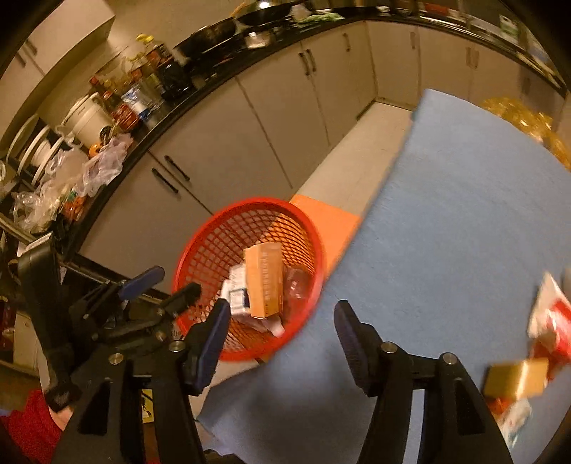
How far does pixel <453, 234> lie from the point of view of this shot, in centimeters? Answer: I'd estimate 18.7 cm.
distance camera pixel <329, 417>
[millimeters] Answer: Estimated at 154 mm.
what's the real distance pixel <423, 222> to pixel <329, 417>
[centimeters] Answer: 22.3 cm or so.
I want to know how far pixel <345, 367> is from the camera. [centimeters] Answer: Close to 17.2 cm.
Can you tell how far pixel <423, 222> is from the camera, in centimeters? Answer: 20.5 cm.
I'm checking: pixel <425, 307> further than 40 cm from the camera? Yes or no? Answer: no
